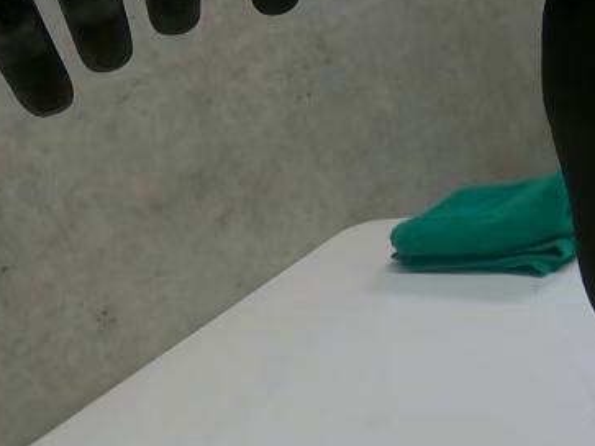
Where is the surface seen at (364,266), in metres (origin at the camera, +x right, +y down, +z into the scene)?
(0.083, 0.054, 0.796)

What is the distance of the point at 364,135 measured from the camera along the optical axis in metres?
1.052

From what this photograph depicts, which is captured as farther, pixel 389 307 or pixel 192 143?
pixel 192 143

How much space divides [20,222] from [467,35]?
0.991 m

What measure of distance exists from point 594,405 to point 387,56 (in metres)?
0.812

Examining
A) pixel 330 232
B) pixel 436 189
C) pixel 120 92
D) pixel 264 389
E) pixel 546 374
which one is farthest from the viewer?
pixel 436 189

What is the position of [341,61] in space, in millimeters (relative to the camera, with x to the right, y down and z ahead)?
(69, -252, 1021)

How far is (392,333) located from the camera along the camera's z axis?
0.593 metres

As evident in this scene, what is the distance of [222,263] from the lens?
0.823 meters

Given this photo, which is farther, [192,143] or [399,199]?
[399,199]

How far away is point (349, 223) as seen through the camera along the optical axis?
1011 mm

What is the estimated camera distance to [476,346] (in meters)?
0.521

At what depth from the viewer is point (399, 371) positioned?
52.3cm

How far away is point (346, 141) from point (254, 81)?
20.2 centimetres

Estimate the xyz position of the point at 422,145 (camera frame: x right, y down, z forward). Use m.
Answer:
(0.225, -0.140, 1.175)

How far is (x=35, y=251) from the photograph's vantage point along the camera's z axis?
2.132ft

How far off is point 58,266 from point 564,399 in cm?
49.7

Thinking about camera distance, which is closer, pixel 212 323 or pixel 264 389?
pixel 264 389

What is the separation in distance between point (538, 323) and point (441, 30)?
2.795 feet

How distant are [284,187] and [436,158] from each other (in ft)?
1.341

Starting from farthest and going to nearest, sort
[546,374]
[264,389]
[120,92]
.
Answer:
[120,92] → [264,389] → [546,374]

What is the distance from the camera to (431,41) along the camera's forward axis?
3.992 feet

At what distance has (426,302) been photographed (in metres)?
0.631
